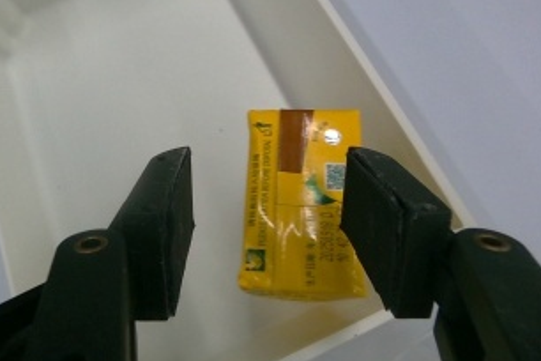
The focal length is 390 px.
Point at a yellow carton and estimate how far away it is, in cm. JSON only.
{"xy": [301, 264], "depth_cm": 12.3}
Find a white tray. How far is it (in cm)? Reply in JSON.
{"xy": [124, 50], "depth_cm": 27.6}
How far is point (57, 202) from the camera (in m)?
0.241
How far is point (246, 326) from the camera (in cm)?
21.1
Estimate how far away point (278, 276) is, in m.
0.123
